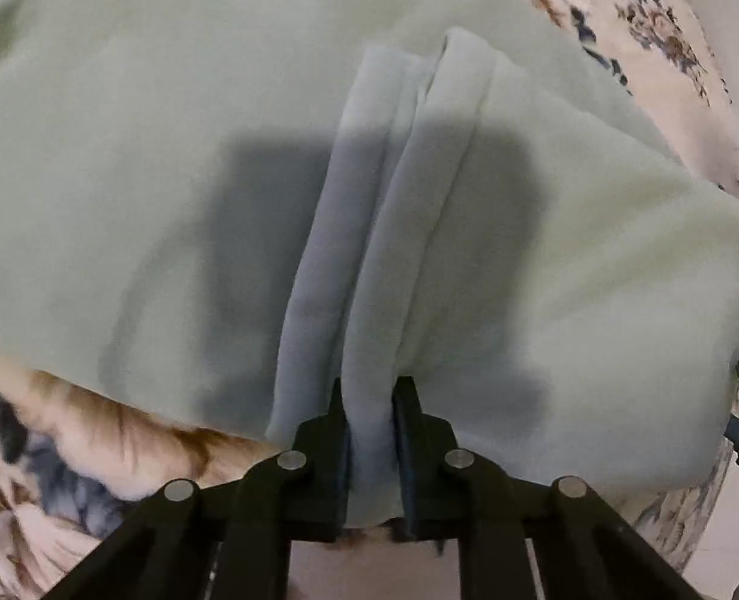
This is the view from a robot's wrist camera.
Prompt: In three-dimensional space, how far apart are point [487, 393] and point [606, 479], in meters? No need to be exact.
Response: 0.11 meters.

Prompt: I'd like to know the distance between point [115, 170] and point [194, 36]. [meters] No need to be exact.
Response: 0.07 meters.

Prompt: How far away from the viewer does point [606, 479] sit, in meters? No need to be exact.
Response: 0.16 meters.

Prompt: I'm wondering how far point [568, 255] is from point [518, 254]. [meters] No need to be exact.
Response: 0.03 meters.

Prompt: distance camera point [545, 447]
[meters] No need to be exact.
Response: 0.15 meters.

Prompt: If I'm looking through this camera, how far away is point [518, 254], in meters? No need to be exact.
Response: 0.13 meters.

